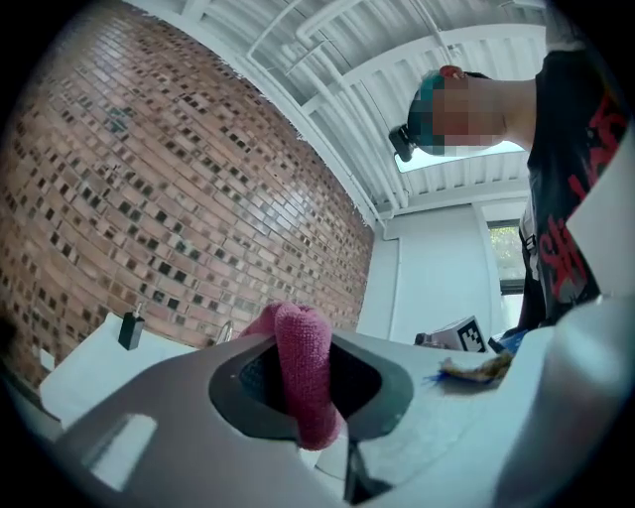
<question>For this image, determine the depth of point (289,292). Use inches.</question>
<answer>38.2 inches</answer>
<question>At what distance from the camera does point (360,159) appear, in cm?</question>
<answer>162.9 centimeters</answer>
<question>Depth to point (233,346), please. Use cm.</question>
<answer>7.5 centimeters</answer>
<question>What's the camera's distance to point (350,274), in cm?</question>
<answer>154.5 centimeters</answer>
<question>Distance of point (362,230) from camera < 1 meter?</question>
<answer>no</answer>
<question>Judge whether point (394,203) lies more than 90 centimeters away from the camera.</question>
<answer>yes</answer>
